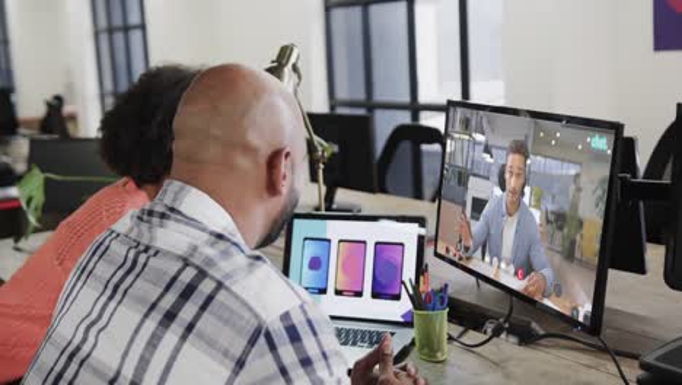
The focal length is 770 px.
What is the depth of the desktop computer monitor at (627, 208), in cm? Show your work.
Endpoints: (628, 136), (628, 272)
Actual span ≈ 28.4 cm
Apparent span = 272 - 136 = 136 px
Distance = focal length · actual span / apparent span = 770 · 28.4 / 136 = 160.8 cm
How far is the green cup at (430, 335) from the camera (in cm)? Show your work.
Endpoints: (430, 310), (430, 361)
Actual span ≈ 9.6 cm
Apparent span = 361 - 310 = 51 px
Distance = focal length · actual span / apparent span = 770 · 9.6 / 51 = 144.9 cm
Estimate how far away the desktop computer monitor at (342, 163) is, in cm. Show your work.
Endpoints: (313, 112), (331, 210)
Actual span ≈ 35.4 cm
Apparent span = √((331 - 313)² + (210 - 112)²) = 100 px
Distance = focal length · actual span / apparent span = 770 · 35.4 / 100 = 272.6 cm
